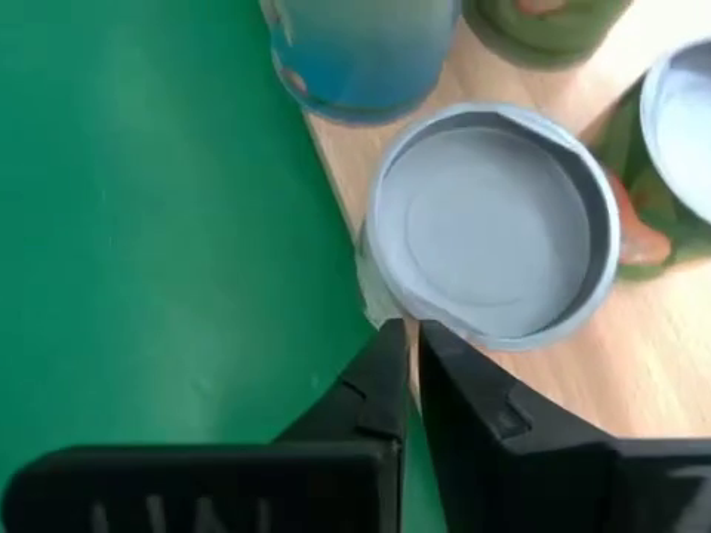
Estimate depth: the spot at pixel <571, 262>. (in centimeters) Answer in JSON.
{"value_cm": 11.5}
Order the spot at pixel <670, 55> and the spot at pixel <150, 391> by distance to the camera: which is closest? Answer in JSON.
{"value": "spot at pixel <670, 55>"}
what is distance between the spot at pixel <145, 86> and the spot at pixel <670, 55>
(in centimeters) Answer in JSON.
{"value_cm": 20.9}
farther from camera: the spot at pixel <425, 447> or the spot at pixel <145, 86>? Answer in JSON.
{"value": "spot at pixel <145, 86>"}
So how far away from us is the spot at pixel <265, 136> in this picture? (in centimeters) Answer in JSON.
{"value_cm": 22.4}
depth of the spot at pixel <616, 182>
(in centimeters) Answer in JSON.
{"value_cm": 13.1}
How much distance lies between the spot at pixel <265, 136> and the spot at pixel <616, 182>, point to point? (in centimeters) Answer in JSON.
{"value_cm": 15.1}
